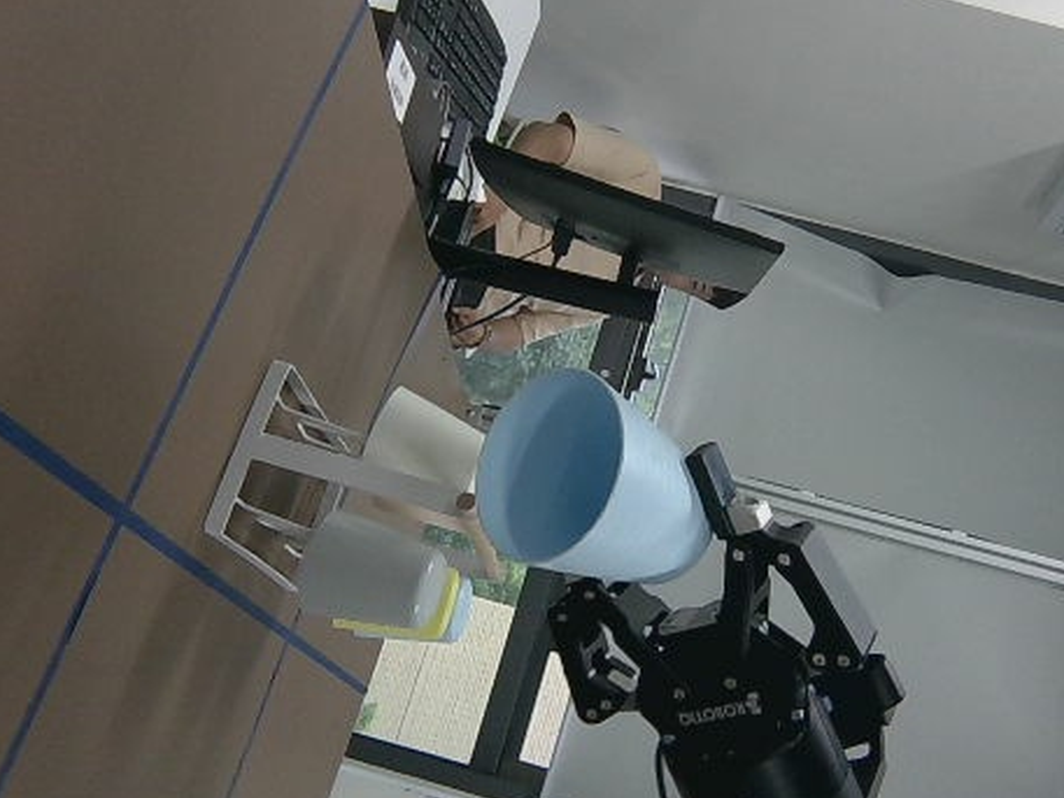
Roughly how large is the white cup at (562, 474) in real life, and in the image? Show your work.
Real size ≈ 10.4 cm
Edges: (497, 419), (678, 573)
Size in pixels = sqrt((678 - 497)^2 + (573 - 419)^2) = 238 px
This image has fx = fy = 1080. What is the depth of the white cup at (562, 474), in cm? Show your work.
Depth = focal length * real size / size in pixels = 1080 * 10.4 / 238 = 47.2 cm
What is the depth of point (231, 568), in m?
0.803
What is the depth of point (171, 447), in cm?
65.9
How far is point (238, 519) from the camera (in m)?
0.784
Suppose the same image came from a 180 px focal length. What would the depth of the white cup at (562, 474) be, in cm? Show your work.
Depth = focal length * real size / size in pixels = 180 * 10.4 / 238 = 7.9 cm
